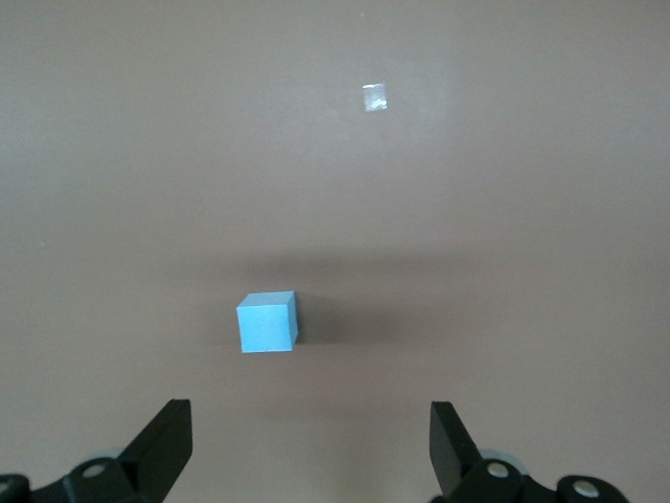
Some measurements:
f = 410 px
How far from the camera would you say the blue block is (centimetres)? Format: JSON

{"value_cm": 48.9}

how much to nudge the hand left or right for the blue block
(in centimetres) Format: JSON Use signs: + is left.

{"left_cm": 7.4}

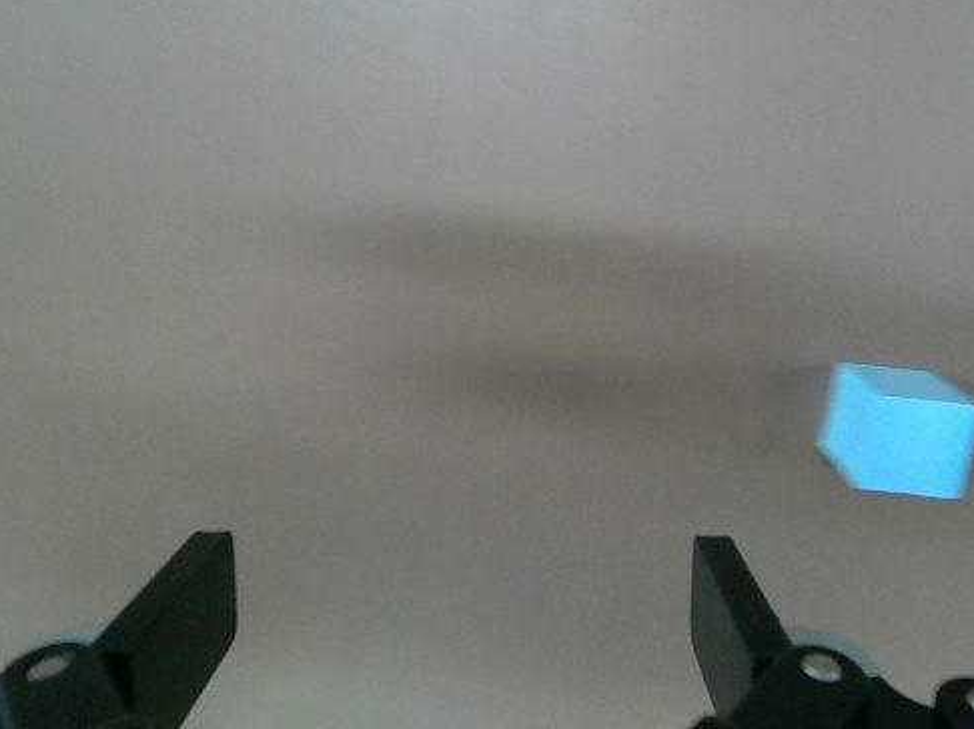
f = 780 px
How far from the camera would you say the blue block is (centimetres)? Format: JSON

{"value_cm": 45.0}

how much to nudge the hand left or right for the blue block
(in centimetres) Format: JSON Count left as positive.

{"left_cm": -23.3}

